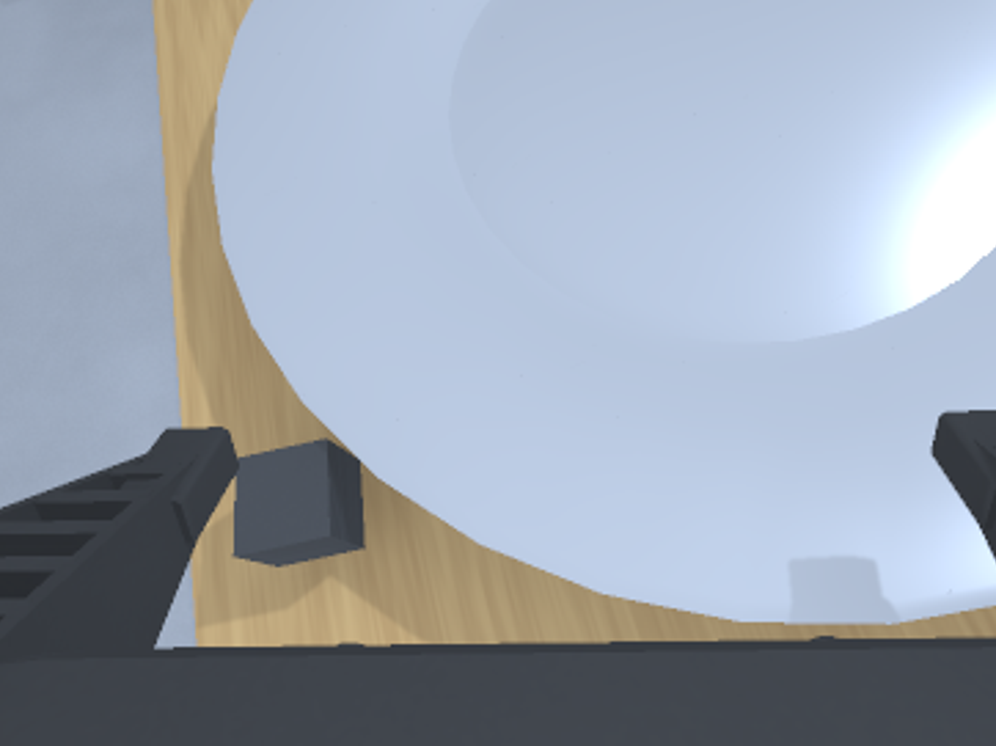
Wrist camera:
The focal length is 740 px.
Input: gripper has to go left to reach the plate at 802,169? Yes or no?
Output: no
Input: Is the cube at 298,505 found on the right side of the jaws from the camera's view? Yes or no?
Output: no
Input: Does the end effector have to travel left to line up with the spot at 755,433? Yes or no?
Output: no
Input: How far forward of the tool tip is the plate at 802,169, along the tool axis, in inches? No need to be exact. Reply in plain English.
Output: Close to 3 inches.
Input: What advance is still needed to bring the fingertips level with the spot at 755,433, in inches? No need to be exact. Reply in plain English.
Output: The spot at 755,433 is 1 inch ahead.
